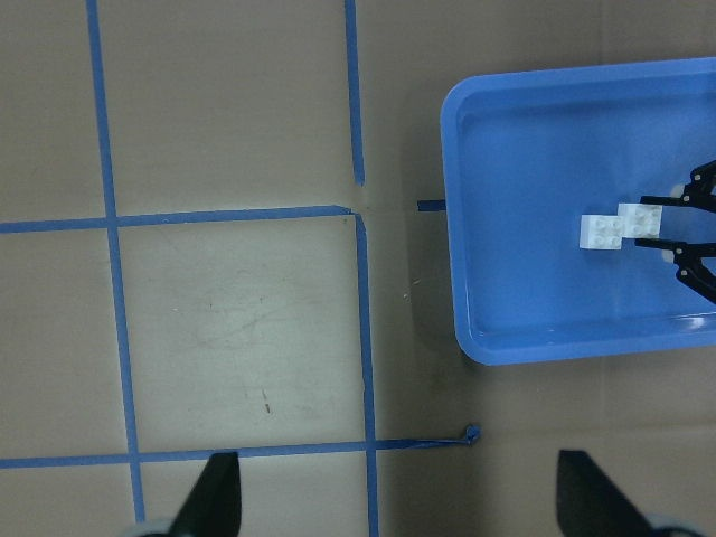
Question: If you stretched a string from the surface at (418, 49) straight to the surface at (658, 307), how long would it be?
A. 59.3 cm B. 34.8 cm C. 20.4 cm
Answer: B. 34.8 cm

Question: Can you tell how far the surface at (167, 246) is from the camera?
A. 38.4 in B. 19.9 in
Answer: B. 19.9 in

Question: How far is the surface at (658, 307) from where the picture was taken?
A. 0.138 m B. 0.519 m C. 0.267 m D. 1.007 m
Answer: B. 0.519 m

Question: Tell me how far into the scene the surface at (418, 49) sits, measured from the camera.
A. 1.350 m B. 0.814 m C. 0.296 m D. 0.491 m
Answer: D. 0.491 m

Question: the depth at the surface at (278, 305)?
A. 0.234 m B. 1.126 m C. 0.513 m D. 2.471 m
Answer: C. 0.513 m

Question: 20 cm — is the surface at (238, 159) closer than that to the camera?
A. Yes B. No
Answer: B. No

